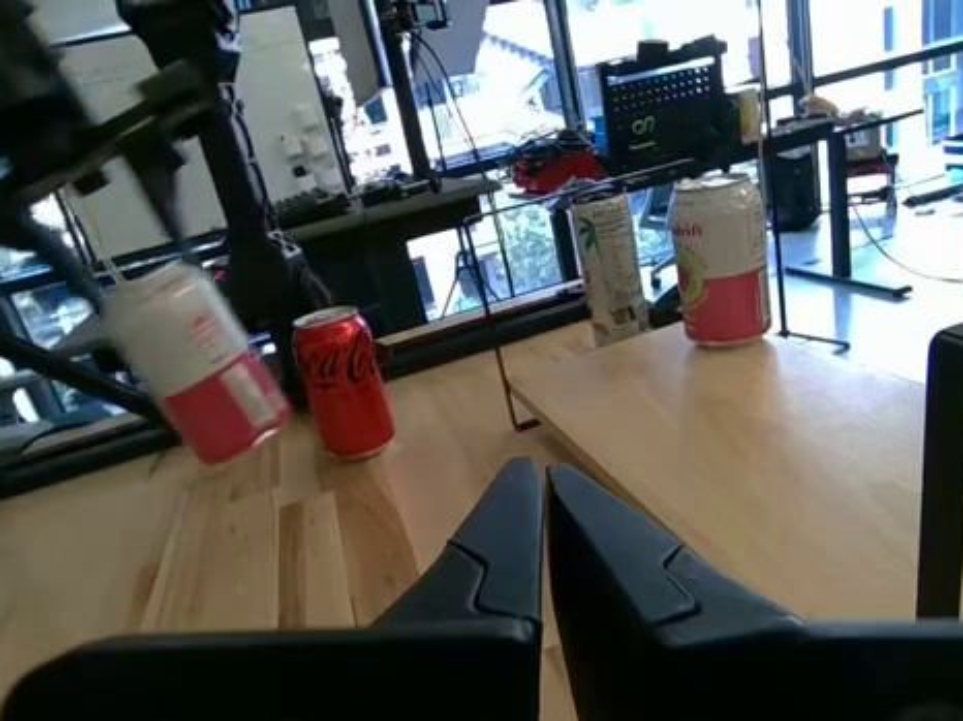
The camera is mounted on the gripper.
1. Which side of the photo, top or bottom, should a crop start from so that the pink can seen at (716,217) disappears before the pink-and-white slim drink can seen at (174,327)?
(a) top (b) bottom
a
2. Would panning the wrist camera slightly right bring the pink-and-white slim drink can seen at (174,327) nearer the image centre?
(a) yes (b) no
b
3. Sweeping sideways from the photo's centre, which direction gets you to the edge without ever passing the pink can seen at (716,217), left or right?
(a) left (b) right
a
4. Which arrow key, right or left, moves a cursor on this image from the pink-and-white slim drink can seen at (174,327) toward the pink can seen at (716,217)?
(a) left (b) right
b
